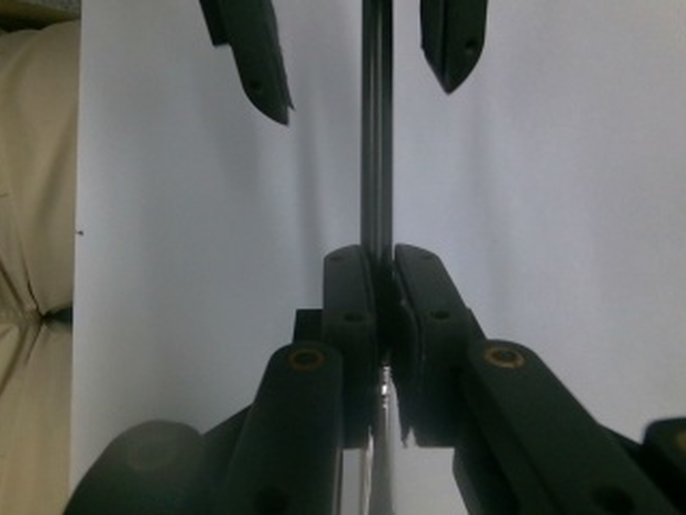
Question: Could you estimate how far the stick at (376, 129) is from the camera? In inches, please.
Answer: 3.5 inches

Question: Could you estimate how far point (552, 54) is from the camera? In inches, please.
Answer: 7.6 inches

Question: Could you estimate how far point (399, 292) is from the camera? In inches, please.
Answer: 3.4 inches

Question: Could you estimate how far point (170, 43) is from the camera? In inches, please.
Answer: 7.7 inches

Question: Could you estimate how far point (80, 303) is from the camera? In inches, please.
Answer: 7.1 inches

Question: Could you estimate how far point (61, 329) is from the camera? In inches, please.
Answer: 12.7 inches

